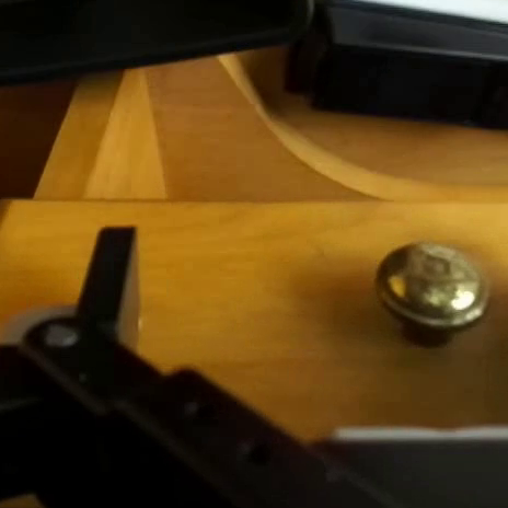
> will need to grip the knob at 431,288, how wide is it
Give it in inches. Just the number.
0.9
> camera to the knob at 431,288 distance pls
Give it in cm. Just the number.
15.9
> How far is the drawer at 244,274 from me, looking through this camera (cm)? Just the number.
18.0
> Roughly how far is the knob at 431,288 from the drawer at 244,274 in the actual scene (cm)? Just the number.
4.2
